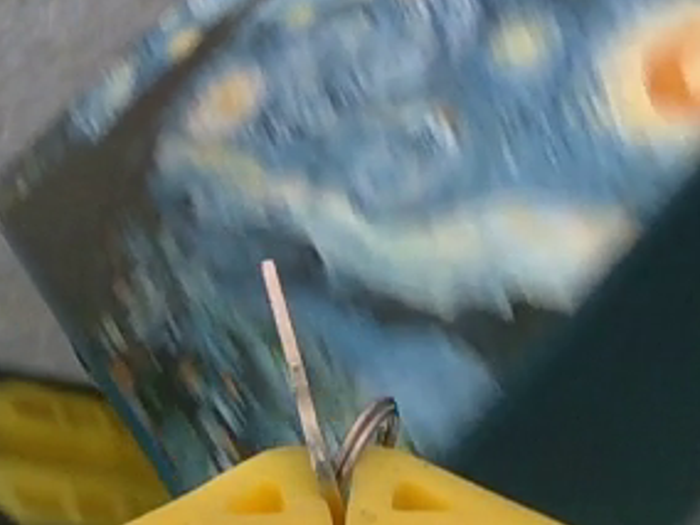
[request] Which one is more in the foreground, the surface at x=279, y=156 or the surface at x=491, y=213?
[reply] The surface at x=491, y=213
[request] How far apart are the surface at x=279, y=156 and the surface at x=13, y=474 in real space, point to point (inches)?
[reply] ~3.3 inches
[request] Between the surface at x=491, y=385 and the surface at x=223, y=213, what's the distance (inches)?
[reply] ~3.2 inches
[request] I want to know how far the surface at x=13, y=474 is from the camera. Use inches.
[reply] ~8.0 inches
